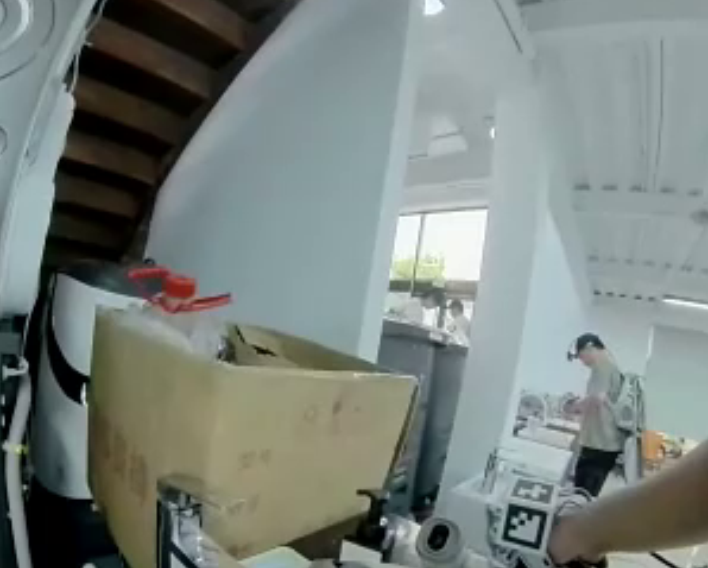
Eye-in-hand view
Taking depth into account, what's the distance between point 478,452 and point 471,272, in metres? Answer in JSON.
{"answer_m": 2.472}
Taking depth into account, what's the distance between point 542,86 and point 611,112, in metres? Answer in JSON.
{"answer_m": 0.681}
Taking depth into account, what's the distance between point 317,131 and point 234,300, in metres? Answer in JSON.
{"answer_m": 0.702}
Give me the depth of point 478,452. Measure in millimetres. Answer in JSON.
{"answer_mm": 1479}
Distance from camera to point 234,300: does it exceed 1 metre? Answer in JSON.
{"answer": true}
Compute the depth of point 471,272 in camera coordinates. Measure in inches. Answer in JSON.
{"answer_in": 145.6}
